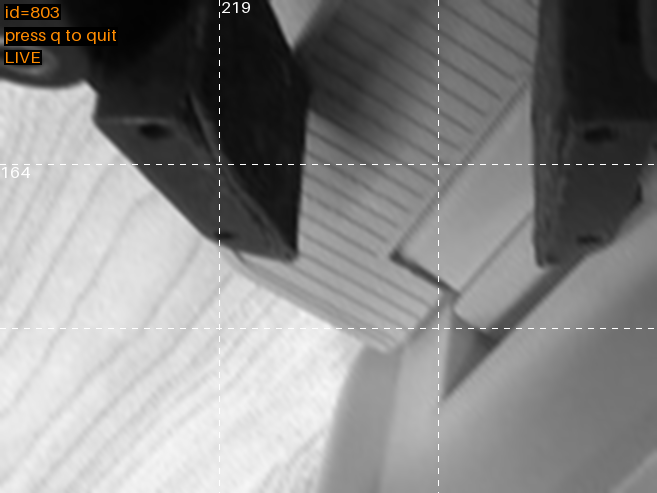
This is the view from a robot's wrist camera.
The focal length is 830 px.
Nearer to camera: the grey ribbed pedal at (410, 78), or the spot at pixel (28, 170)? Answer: The grey ribbed pedal at (410, 78)
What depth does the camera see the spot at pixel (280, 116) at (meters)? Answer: About 0.095 meters
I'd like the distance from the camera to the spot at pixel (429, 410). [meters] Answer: About 0.121 meters
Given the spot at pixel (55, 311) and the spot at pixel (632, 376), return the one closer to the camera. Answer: The spot at pixel (632, 376)
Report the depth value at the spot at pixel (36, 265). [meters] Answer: About 0.155 meters
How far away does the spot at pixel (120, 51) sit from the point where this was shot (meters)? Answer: About 0.076 meters
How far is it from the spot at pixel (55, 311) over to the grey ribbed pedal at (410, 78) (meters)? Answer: About 0.088 meters
